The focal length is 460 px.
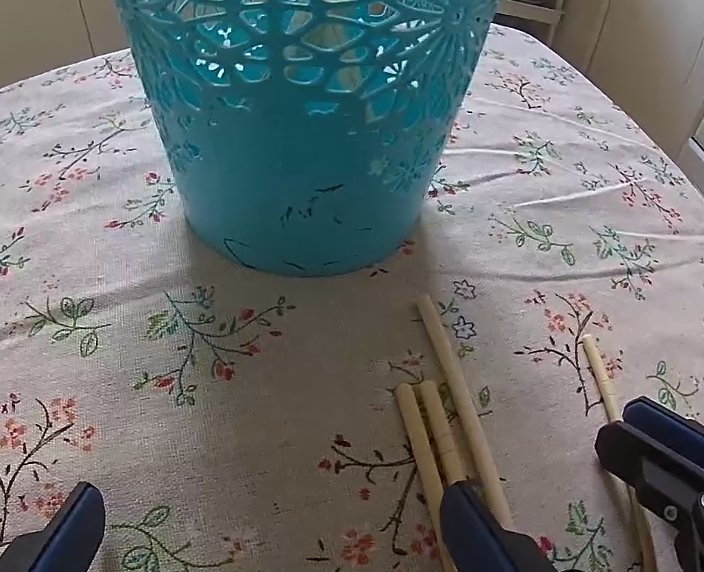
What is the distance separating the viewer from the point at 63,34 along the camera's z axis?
81.5 centimetres

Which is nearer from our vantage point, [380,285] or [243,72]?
[243,72]

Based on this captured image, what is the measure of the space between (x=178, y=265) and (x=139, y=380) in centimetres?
4.9

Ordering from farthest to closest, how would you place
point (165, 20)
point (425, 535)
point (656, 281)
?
point (656, 281) > point (425, 535) > point (165, 20)

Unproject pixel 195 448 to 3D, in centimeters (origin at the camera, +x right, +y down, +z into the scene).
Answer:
(-4.5, 4.7, 12.0)

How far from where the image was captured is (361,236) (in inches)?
6.04

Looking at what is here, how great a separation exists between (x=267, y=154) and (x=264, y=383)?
0.227ft

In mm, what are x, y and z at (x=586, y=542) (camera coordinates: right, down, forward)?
(81, 76, 116)

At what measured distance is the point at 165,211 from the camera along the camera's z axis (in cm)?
18.0

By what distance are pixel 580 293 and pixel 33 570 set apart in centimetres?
21.0

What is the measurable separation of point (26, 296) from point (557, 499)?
0.205 metres

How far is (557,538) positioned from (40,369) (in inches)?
7.11

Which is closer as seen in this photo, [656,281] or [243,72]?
[243,72]

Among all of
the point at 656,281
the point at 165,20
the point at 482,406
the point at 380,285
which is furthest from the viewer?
the point at 656,281

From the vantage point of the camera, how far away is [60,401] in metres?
0.121

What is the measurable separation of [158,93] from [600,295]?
0.187 m

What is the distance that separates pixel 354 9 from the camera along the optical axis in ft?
0.282

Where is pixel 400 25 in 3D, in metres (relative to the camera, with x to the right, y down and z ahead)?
(0.013, -0.060, 0.092)

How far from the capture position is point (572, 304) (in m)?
0.177

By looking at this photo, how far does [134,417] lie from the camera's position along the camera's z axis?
0.123 m

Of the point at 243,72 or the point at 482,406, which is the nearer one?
the point at 243,72

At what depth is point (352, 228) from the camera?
0.148 m

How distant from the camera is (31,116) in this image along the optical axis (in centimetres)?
22.7
